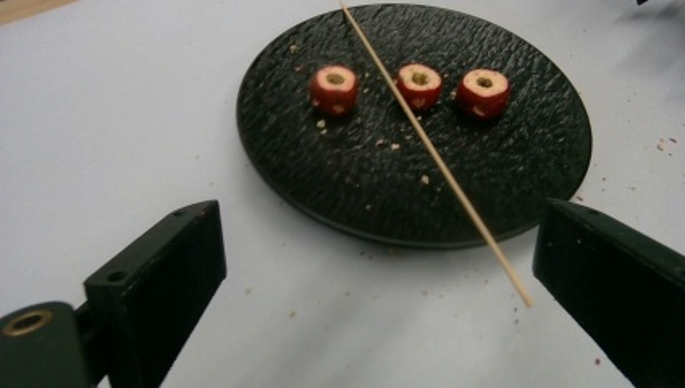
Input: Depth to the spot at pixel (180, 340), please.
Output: It's 7.3 cm away.
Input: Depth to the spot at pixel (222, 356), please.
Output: It's 15.0 cm away.
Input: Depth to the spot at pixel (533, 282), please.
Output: It's 17.0 cm away.
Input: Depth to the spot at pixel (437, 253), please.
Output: It's 17.8 cm away.
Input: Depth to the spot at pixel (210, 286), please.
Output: It's 8.7 cm away.
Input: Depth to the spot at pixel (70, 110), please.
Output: It's 23.3 cm away.
